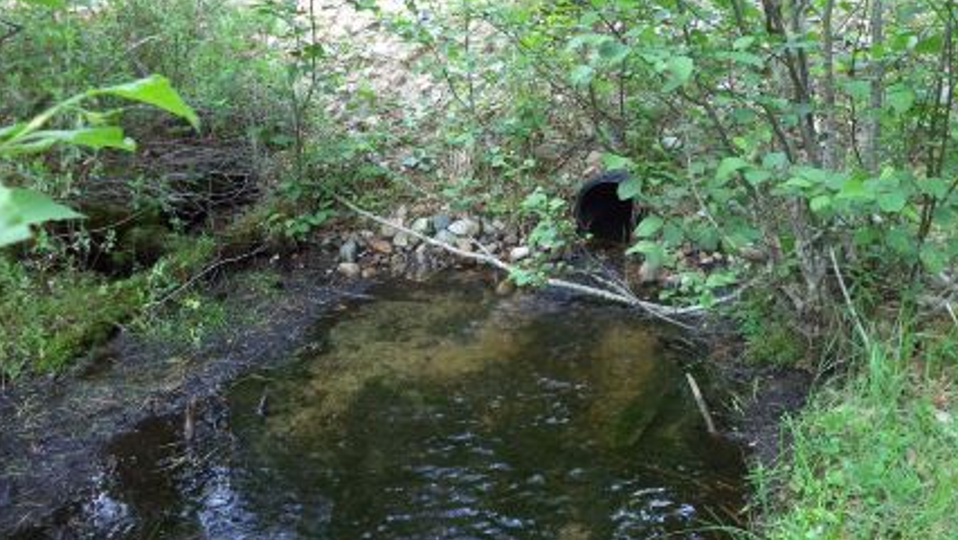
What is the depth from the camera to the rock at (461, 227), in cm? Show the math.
Opposite edges: (447, 227), (479, 227)
Physical size across the line of sight ~ 21.5 cm
Size in pixels = 479 - 447 = 32 px
Focal length ~ 800 px
Distance from the camera = focal length * physical size / size in pixels = 800 * 21.5 / 32 = 537.5 cm
